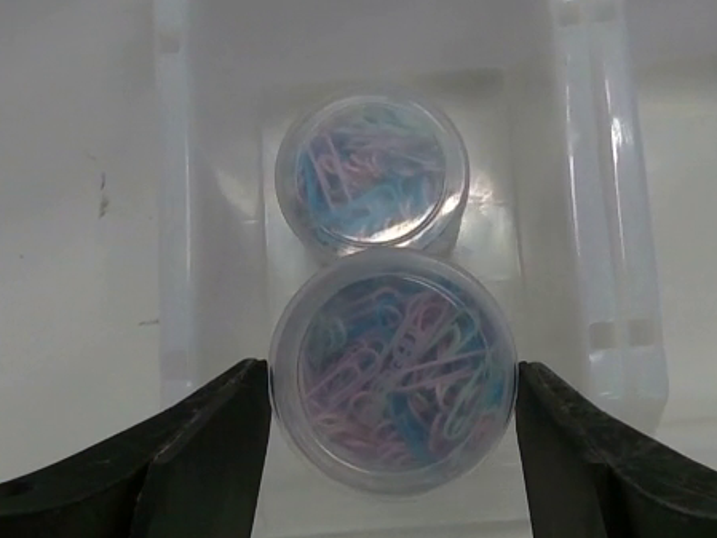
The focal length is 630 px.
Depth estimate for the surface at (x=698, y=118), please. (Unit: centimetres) It's roughly 23.6 cm from the lens.
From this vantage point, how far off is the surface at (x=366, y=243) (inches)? Approximately 7.6 in.
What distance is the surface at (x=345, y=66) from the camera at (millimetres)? 216 mm.
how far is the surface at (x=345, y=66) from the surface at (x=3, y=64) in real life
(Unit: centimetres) Looks like 15.1 cm.
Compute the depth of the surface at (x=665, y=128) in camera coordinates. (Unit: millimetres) I'd say 237 mm.
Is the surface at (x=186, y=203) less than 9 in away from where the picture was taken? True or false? true
